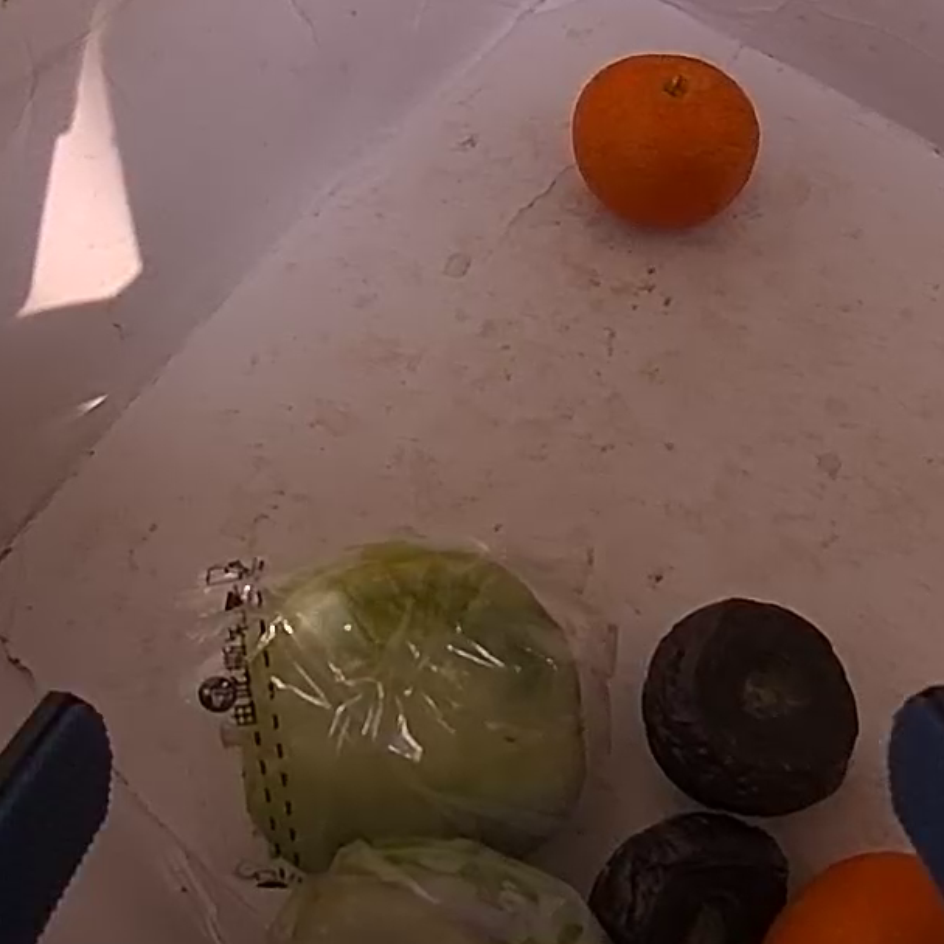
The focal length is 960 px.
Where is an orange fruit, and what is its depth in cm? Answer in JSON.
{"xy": [665, 126], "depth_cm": 19.2}
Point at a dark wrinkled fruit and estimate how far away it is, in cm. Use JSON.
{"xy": [691, 896], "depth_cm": 14.0}
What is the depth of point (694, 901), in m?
0.140
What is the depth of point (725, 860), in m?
0.143
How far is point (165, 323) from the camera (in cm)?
21.3
